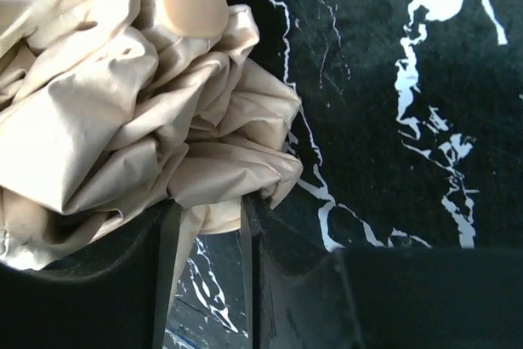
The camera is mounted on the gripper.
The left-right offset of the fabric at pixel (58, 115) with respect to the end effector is 32 millimetres to the left.
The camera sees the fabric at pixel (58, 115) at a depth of 86 millimetres.
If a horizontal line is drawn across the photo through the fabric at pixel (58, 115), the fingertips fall below it.
